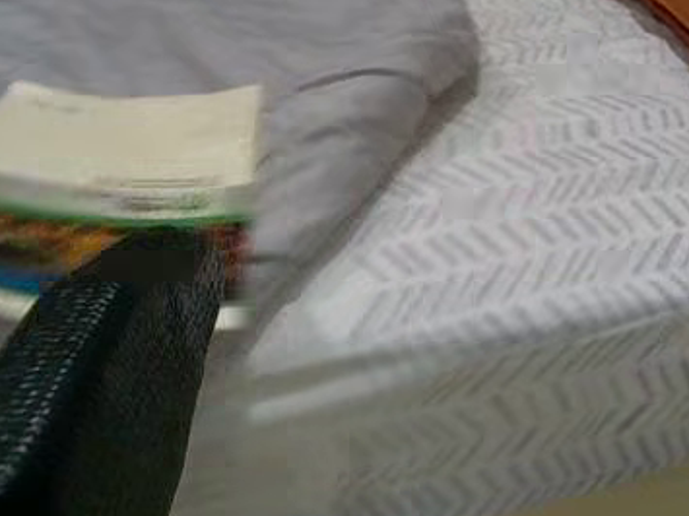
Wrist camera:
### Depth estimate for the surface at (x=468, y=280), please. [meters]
0.527 m.

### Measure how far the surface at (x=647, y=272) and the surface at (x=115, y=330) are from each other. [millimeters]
508 mm.

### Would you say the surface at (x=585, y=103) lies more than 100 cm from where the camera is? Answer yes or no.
No.

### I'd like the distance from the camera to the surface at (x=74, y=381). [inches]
2.7 in.

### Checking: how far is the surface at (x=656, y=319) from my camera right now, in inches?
20.4 in.

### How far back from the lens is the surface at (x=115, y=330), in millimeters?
74 mm.

